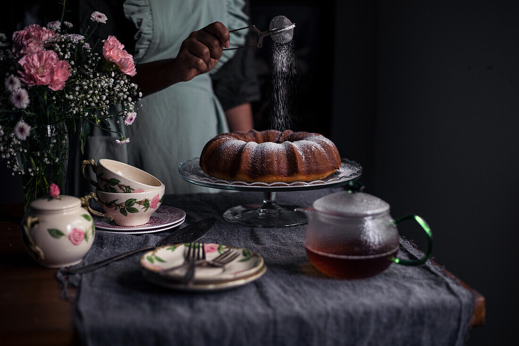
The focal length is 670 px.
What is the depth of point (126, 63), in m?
1.080
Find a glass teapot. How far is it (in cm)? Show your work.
Location: (355, 235)
Edges: (306, 228), (431, 245)
Span in the image = sqrt((431 - 306)**2 + (245 - 228)**2) = 126 px
Real span ~ 16.7 cm
Distance = focal length * real span / span in the image = 670 * 16.7 / 126 = 88.8 cm
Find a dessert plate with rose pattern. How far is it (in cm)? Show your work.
Location: (202, 273)
Edges: (140, 264), (264, 268)
Span in the image = sqrt((264 - 140)**2 + (268 - 264)**2) = 124 px
Real span ~ 16.5 cm
Distance = focal length * real span / span in the image = 670 * 16.5 / 124 = 89.2 cm
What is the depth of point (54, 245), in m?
0.913
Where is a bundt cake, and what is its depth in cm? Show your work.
Location: (269, 156)
Edges: (200, 156), (340, 156)
Span in the image = 340 - 200 = 140 px
Real span ~ 24.9 cm
Distance = focal length * real span / span in the image = 670 * 24.9 / 140 = 119.2 cm
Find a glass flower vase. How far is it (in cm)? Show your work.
Location: (43, 161)
Edges: (27, 211), (57, 124)
Span in the image = sqrt((57 - 27)**2 + (211 - 124)**2) = 92 px
Real span ~ 15.1 cm
Distance = focal length * real span / span in the image = 670 * 15.1 / 92 = 110.0 cm
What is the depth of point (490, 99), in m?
1.533
